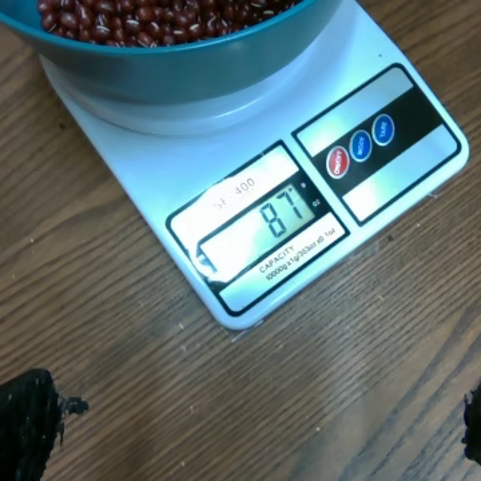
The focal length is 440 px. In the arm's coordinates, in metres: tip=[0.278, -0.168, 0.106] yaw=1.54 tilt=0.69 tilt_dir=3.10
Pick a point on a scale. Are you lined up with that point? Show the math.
Scale: at (378, 175)
Where the gripper would land, going straight down: (268, 369)
Offset right in the image ≈ 0.052 m
Offset up in the image ≈ 0.091 m
Image right, in the arm's axes = (cos(yaw), sin(yaw)) = (cos(1.54), sin(1.54)) = (0.031, 1.000)
Image up, in the arm's axes = (-sin(yaw), cos(yaw)) = (-1.000, 0.031)
Move = offset right * image right + offset up * image up = 0.052 * (0.031, 1.000) + 0.091 * (-1.000, 0.031) = (-0.089, 0.055) m
Goal = tip + move = (0.278, -0.168) + (-0.089, 0.055) = (0.189, -0.113) m
Distance to move = sqrt((-0.089)^2 + 0.055^2) = 0.105 m
Lined up (within 0.02 m)? 0.105 >= 0.02, so no
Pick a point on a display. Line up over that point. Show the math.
Display: at (265, 221)
Where the gripper would land, going straight down: (268, 369)
Offset right in the image ≈ -0.002 m
Offset up in the image ≈ 0.067 m
Image right, in the arm's axes = (cos(yaw), sin(yaw)) = (cos(1.54), sin(1.54)) = (0.031, 1.000)
Image up, in the arm's axes = (-sin(yaw), cos(yaw)) = (-1.000, 0.031)
Move = offset right * image right + offset up * image up = -0.002 * (0.031, 1.000) + 0.067 * (-1.000, 0.031) = (-0.067, 0.000) m
Goal = tip + move = (0.278, -0.168) + (-0.067, 0.000) = (0.211, -0.168) m
Distance to move = sqrt((-0.067)^2 + 0.000^2) = 0.067 m
Lined up before moving (within 0.02 m)? 0.067 >= 0.02, so no
